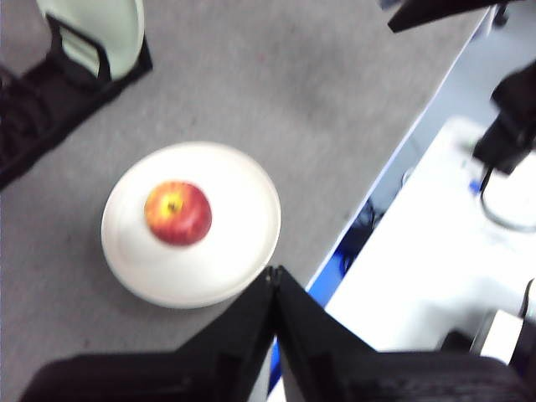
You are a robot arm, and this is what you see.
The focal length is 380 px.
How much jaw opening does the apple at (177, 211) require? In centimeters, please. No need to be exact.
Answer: 7 centimeters
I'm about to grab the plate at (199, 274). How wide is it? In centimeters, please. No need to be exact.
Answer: 20 centimeters
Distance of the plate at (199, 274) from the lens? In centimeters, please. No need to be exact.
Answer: 43 centimeters
